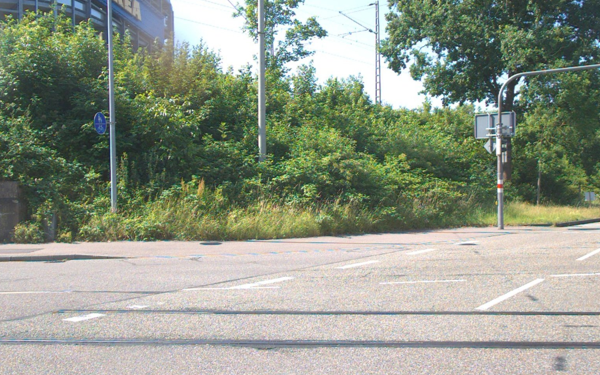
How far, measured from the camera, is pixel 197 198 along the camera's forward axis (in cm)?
1874

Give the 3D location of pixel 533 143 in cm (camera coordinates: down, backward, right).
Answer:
(-261, -3962, 1460)

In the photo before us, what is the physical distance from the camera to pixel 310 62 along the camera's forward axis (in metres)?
35.5

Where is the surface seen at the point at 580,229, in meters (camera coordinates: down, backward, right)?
(1.39, -22.13, 9.77)

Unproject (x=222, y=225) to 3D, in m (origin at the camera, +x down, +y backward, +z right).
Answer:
(1.07, -18.28, -2.24)

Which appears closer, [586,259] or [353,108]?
[586,259]

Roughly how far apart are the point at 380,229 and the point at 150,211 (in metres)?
7.70

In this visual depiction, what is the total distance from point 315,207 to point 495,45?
21.4 metres

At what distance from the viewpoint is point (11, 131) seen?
1899 centimetres

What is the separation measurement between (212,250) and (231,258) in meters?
1.66

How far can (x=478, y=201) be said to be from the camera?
28986 mm

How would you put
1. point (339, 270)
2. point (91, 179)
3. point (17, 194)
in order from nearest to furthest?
point (339, 270), point (17, 194), point (91, 179)

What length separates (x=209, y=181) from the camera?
67.1ft

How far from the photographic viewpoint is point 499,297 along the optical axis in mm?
8402

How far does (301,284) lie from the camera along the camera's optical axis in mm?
10028

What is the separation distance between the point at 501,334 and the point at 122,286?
6.12 metres

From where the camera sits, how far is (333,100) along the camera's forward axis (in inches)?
1406

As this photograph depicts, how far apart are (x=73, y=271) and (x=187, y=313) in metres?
5.50

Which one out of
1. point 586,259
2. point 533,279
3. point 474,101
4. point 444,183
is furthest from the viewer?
point 474,101

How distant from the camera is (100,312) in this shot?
792cm

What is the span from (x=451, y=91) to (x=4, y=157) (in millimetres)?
31025

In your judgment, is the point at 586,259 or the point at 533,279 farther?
the point at 586,259

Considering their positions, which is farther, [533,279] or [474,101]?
[474,101]
